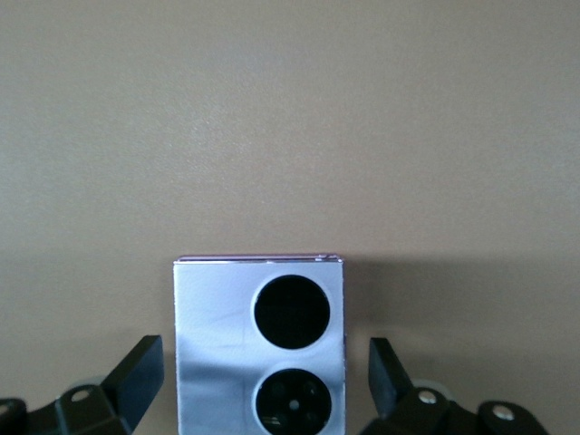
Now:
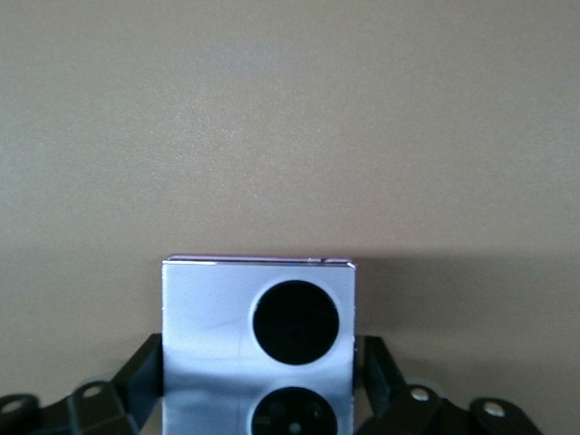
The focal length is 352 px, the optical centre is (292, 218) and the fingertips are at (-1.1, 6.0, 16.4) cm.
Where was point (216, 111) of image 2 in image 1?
[227, 127]
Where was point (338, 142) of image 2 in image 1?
[336, 154]
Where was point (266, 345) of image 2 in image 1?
[267, 333]
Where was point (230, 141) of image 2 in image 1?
[240, 153]
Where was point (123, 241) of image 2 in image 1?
[144, 242]
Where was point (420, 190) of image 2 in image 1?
[409, 197]
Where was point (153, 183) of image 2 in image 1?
[171, 190]
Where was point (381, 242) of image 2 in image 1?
[375, 243]
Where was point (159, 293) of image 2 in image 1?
[171, 290]
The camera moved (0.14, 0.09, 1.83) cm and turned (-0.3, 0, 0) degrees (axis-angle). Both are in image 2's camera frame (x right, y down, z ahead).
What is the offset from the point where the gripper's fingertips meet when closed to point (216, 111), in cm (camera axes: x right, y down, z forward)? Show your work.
Match in image 1: (227, 127)
Lens distortion: small
Corrected for the turn = (227, 127) rotated by (0.3, 0, 0) degrees = (227, 125)
Disparity in y = 125 - 111 = 14 px
Pixels from centre = 125 - 218 = -93 px
Depth = (focal length * move down - pixels from centre * move ahead) / disparity = (352 * 0.09 - (-93) * 1.83) / 14 = (31.68 - (-170.19)) / 14 = 201.87 / 14 = 14.4 cm
Right of the camera = (x - centre x) * depth / focal length = (216 - 292) * 14.4 / 352 = -3.1 cm
Down from the camera = (y - centre y) * depth / focal length = (111 - 218) * 14.4 / 352 = -4.4 cm
Offset = (right, down, depth) - fingertips = (-3.1, -4.4, 14.4) - (-1.1, 6.0, 16.4) = (-2.0, -10.4, -2.0) cm
If I closed now, would that point be between the fingertips? no
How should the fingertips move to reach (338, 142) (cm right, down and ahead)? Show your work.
Match in image 1: (336, 154)
Lens distortion: small
Corrected for the turn = (336, 154) rotated by (0.3, 0, 0) degrees = (336, 152)
Disparity in y = 152 - 142 = 10 px
Pixels from centre = 152 - 218 = -66 px
Depth = (focal length * move down - pixels from centre * move ahead) / disparity = (352 * 0.09 - (-66) * 1.83) / 10 = (31.68 - (-120.78)) / 10 = 152.46 / 10 = 15.2 cm
Right of the camera = (x - centre x) * depth / focal length = (338 - 292) * 15.2 / 352 = 2.0 cm
Down from the camera = (y - centre y) * depth / focal length = (142 - 218) * 15.2 / 352 = -3.3 cm
Offset = (right, down, depth) - fingertips = (2.0, -3.3, 15.2) - (-1.1, 6.0, 16.4) = (3.1, -9.3, -1.2) cm
If I closed now, would that point be between the fingertips? no
